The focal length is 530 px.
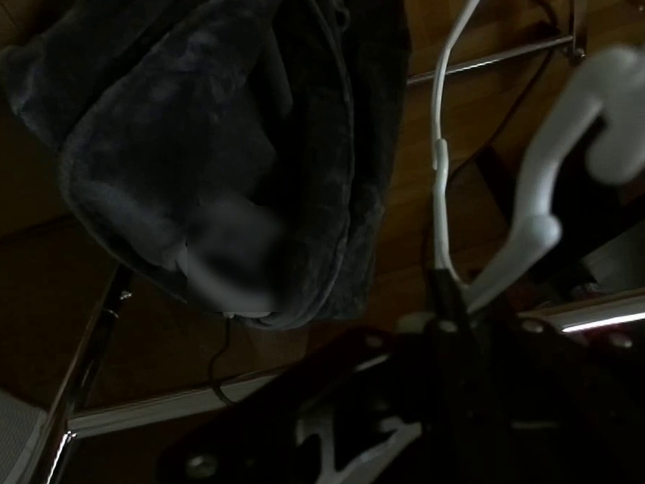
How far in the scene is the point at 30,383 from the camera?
41.39 inches

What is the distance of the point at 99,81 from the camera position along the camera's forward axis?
1.496 ft

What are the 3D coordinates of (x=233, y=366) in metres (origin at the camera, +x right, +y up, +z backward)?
(-0.189, -0.266, -1.140)

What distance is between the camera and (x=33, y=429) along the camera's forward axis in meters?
1.107

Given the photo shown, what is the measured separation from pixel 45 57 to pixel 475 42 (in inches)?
35.60

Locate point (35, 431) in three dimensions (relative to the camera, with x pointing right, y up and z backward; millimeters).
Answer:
(-579, -384, -1110)

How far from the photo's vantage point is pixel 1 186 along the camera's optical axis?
75.1cm

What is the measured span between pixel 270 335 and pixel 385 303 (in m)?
0.410

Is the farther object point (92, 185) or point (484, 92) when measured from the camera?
point (484, 92)

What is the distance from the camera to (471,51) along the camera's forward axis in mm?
1109

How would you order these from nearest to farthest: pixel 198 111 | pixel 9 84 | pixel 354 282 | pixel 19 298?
pixel 9 84 < pixel 198 111 < pixel 354 282 < pixel 19 298

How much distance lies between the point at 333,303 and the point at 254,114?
31.1 centimetres

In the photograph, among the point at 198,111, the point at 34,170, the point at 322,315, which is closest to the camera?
the point at 198,111

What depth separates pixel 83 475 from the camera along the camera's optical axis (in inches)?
45.49

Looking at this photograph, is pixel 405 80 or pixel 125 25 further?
pixel 405 80

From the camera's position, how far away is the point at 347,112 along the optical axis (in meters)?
0.767

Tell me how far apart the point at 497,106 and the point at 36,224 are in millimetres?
939

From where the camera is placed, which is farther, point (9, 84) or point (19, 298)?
point (19, 298)

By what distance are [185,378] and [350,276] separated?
58.6 cm

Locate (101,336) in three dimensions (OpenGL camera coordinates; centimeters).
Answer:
(-19.9, -8.6, -49.3)

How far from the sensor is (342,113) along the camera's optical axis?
2.468 feet

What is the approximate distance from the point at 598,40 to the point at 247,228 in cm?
95.6

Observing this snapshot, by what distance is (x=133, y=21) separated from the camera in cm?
51.4
